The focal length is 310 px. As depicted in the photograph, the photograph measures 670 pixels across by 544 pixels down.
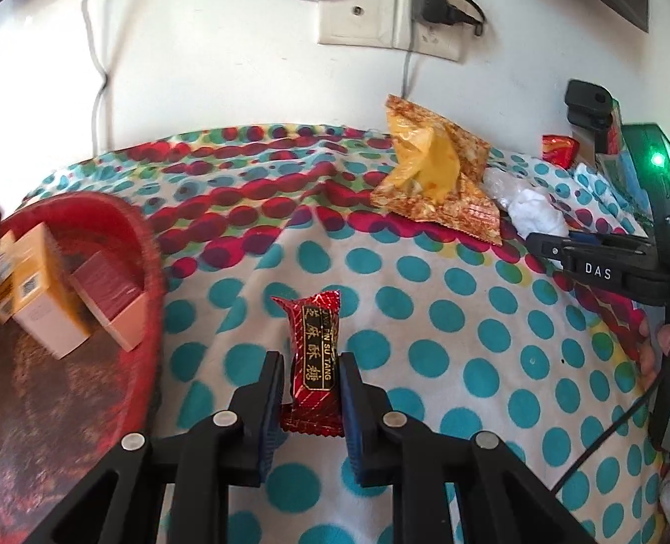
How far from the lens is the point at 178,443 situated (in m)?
0.066

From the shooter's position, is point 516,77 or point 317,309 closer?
point 317,309

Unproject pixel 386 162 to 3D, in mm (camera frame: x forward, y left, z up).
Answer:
(308, -56, 117)

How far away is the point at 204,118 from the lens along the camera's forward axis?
0.308 metres

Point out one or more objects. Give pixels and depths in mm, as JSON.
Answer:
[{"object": "red candy", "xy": [314, 363], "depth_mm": 111}, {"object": "dotted bedspread", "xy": [414, 283], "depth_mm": 195}]

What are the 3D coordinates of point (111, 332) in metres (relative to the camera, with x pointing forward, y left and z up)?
(0.132, 0.121, -0.033)

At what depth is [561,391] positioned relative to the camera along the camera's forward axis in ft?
0.468

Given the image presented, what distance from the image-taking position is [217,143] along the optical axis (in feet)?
1.036

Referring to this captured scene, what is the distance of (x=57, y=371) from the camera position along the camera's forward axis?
124mm

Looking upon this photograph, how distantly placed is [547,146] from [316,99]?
371 mm

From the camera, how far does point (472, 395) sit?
0.144m

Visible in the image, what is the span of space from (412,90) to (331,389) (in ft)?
1.156

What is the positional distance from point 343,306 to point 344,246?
0.051m

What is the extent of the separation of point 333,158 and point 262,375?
0.796 ft

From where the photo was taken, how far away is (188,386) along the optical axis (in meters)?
0.136

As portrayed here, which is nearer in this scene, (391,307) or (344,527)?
(344,527)

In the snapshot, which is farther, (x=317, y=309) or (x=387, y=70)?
(x=387, y=70)

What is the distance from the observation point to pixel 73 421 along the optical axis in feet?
0.349
